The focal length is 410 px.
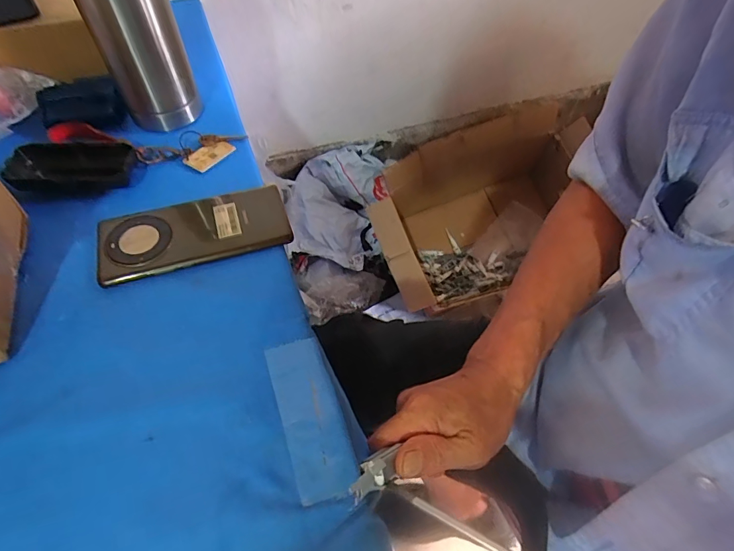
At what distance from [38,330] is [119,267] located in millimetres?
74

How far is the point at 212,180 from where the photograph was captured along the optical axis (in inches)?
16.62

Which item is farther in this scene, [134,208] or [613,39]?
[613,39]

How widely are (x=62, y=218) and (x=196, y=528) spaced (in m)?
0.305

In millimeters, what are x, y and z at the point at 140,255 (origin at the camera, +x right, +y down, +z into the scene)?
(-193, -17, 352)

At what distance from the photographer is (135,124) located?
0.454 metres

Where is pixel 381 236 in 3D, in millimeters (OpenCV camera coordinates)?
(31, -85, 887)

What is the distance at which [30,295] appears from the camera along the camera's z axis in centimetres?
34.0

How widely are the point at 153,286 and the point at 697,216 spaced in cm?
38.7

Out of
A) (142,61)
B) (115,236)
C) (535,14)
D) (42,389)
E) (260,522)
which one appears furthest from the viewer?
(535,14)

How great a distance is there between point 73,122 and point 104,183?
10.5 centimetres

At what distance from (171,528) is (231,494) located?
3.8cm

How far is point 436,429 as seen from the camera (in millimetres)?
305

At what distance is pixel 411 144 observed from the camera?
1069mm

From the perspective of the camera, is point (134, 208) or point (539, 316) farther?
point (134, 208)

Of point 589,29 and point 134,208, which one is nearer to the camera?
point 134,208

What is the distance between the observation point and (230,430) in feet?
0.938

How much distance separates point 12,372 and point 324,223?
0.711 meters

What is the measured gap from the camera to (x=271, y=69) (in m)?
0.781

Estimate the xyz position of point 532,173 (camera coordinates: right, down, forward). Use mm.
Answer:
(416, -258, 1041)

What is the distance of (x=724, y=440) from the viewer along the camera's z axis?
0.234 m

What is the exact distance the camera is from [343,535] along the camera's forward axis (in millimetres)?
247

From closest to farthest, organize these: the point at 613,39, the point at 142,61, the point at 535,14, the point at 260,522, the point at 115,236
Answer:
the point at 260,522
the point at 115,236
the point at 142,61
the point at 535,14
the point at 613,39
